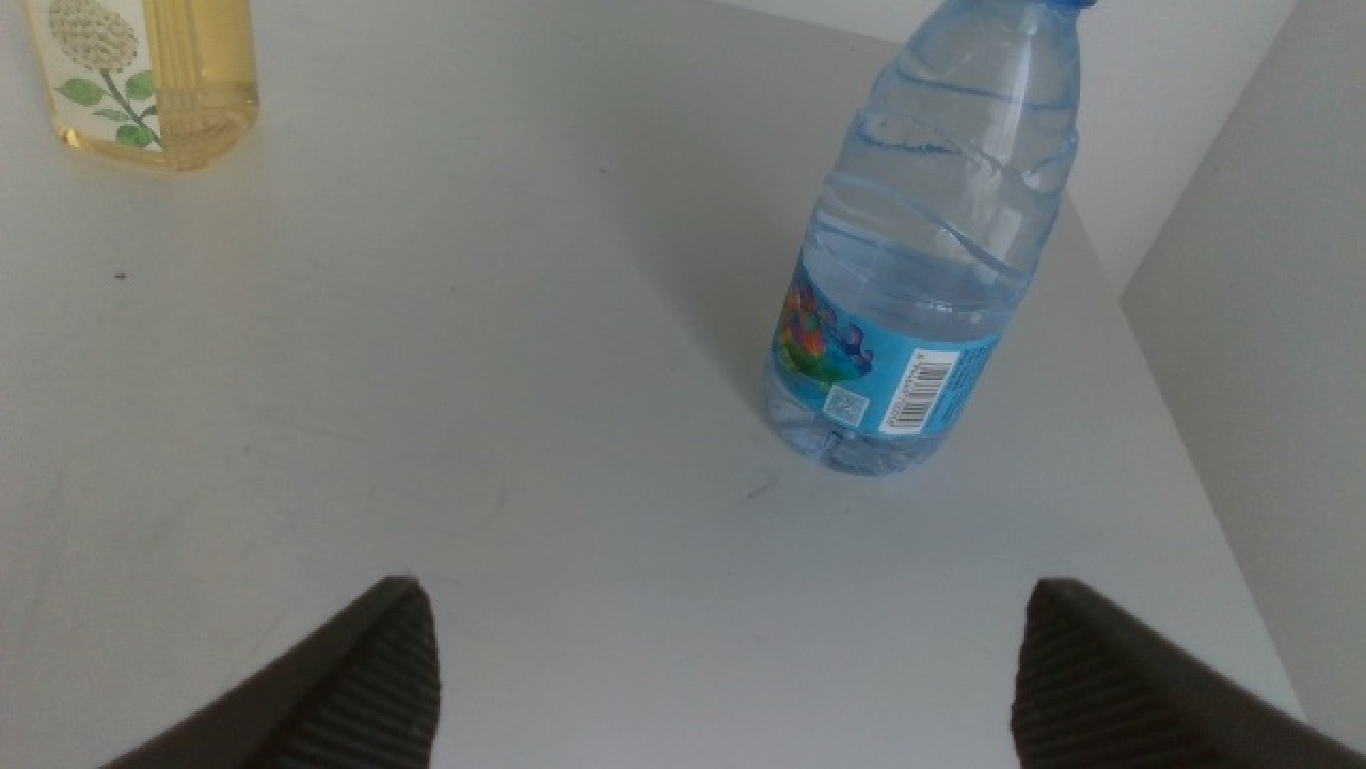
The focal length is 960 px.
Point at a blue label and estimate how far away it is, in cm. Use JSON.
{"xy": [884, 381], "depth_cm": 27.3}
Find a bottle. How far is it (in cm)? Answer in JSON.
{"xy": [942, 193], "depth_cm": 24.9}
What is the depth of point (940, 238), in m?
0.254
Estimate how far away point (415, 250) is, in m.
0.346
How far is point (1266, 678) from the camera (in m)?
0.279
